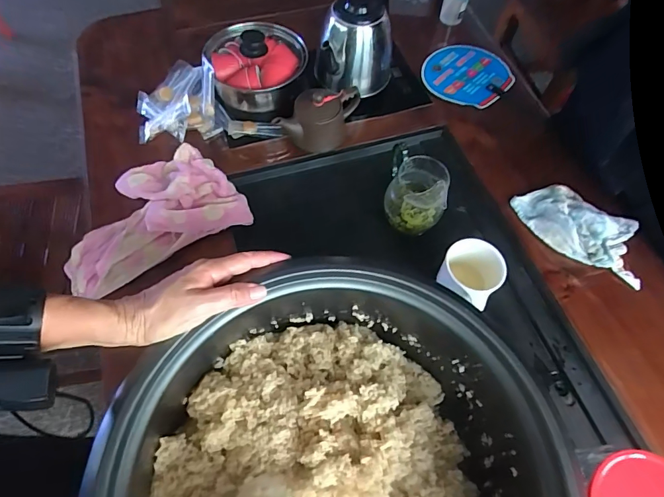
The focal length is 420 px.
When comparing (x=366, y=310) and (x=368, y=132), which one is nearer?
(x=366, y=310)

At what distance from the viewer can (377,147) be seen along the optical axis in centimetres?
68.5

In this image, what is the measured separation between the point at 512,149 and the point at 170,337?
1.948 feet

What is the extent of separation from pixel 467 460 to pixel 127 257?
1.570 feet

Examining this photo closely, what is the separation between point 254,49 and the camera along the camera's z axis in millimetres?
636

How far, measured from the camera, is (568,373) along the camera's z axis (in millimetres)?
527

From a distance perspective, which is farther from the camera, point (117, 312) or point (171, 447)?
point (171, 447)

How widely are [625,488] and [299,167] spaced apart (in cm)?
54.3

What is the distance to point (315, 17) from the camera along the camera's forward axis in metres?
0.85

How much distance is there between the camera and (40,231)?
3.186 feet

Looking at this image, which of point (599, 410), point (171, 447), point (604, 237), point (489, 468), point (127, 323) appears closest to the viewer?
point (127, 323)

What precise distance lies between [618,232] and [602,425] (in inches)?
10.41

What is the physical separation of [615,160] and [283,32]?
510mm

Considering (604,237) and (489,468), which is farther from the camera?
(604,237)

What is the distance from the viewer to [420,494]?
1.261ft

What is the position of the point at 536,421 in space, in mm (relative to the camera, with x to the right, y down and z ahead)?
(176, 150, 363)

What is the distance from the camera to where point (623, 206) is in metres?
0.59

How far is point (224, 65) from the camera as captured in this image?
2.182 ft

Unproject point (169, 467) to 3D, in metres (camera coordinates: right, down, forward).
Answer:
(-0.143, 0.193, 0.370)

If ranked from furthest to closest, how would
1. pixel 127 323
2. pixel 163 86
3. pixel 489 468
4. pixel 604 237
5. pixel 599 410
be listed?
pixel 163 86 → pixel 604 237 → pixel 599 410 → pixel 489 468 → pixel 127 323

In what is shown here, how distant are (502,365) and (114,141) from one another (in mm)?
649

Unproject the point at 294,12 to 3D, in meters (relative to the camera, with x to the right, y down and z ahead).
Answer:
(-0.075, -0.472, 0.840)

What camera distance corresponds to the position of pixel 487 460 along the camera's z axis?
42.6cm
